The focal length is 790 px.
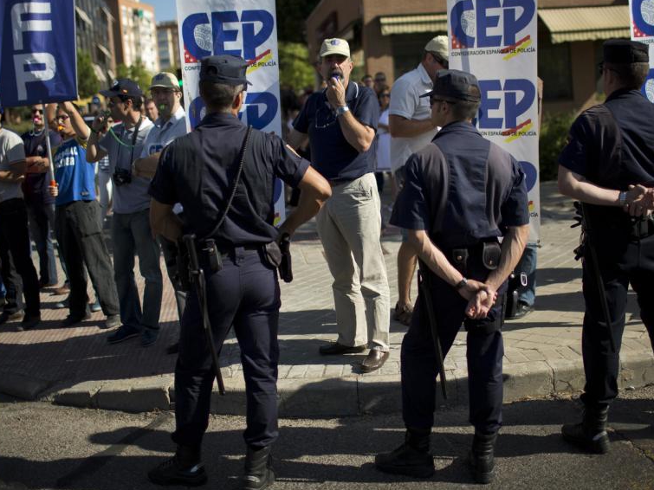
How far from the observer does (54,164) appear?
743 cm

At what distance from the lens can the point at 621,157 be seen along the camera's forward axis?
4049mm

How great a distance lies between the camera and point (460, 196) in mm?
3786

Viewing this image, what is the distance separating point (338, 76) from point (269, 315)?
6.27 feet

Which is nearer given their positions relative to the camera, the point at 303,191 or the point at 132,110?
the point at 303,191

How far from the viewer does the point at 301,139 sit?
18.7 feet

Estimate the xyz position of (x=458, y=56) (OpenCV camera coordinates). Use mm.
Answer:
(951, -1361, 5693)

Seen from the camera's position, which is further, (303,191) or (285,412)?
(285,412)

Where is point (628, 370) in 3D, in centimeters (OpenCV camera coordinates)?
(196, 82, 511)

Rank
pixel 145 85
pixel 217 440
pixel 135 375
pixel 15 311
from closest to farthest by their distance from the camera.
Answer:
pixel 217 440 → pixel 135 375 → pixel 15 311 → pixel 145 85

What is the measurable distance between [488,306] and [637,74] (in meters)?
1.50

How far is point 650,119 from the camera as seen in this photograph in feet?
13.3

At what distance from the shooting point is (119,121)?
667 cm

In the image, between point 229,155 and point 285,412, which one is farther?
point 285,412

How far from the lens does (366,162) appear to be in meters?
5.44

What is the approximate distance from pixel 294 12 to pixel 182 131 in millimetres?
31991

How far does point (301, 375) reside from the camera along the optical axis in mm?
5251

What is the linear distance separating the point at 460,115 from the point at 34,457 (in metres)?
3.04

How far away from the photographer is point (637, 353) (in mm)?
5228

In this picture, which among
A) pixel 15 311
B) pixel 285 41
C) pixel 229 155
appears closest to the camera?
pixel 229 155

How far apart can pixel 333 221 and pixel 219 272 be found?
175 centimetres

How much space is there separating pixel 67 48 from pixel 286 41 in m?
34.8

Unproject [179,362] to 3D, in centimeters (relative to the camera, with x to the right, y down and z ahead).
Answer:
(-74, 59, 402)
